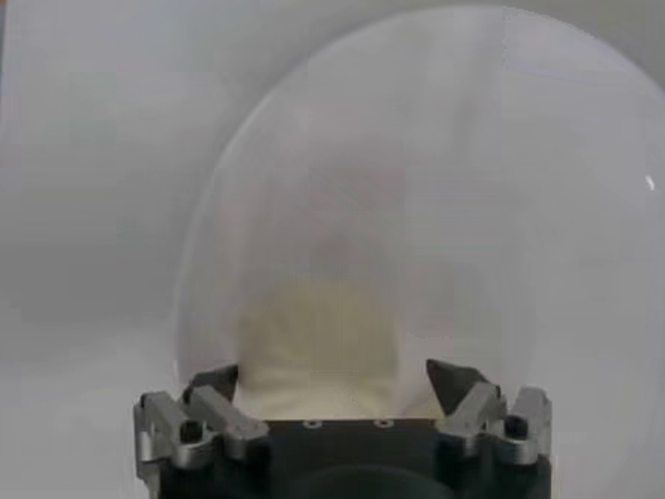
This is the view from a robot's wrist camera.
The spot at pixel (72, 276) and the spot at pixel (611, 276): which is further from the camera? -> The spot at pixel (611, 276) is more distant.
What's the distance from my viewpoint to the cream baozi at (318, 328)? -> The cream baozi at (318, 328) sits about 24.6 cm away.
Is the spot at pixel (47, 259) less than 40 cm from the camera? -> Yes.
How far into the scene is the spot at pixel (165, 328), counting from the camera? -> That's 23.7 cm.
